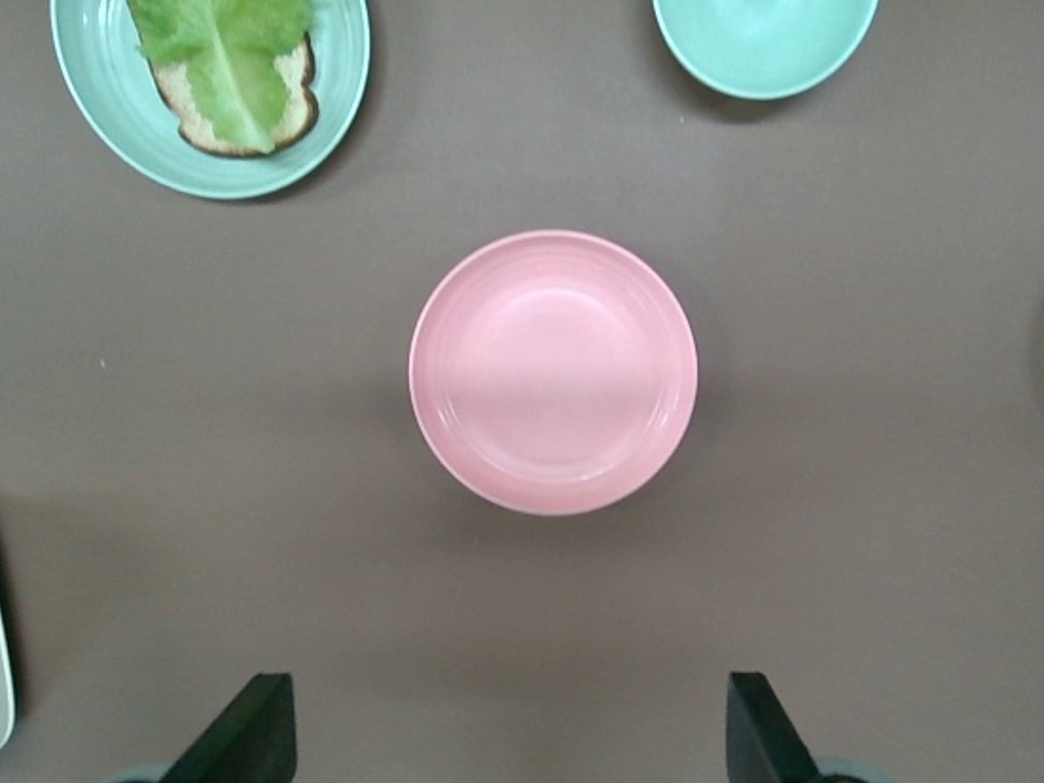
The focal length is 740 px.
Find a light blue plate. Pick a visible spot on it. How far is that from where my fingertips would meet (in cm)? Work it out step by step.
Where the fingertips would meet: pixel (513, 689), depth ≈ 16.4 cm
Light blue plate: pixel (762, 23), depth ≈ 46.3 cm
Ahead = object depth - fingertip depth = 46.3 - 16.4 = 29.9 cm
Right of the fingertips ≈ 14.0 cm
Down from the fingertips ≈ -30.9 cm
Total distance = √(ahead² + right² + down²) = √(29.9² + 14.0² + (-30.9)²) = 45.2 cm
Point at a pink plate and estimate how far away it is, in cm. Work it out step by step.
Location: (550, 351)
Opposite edges: (410, 373), (696, 373)
Span in the image = 696 - 410 = 286 px
Actual span ≈ 19.7 cm
Depth = focal length × actual span / span in the image = 740 × 19.7 / 286 = 51.0 cm
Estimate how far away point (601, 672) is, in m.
0.579
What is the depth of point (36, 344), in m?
0.526
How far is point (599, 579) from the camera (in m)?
0.562
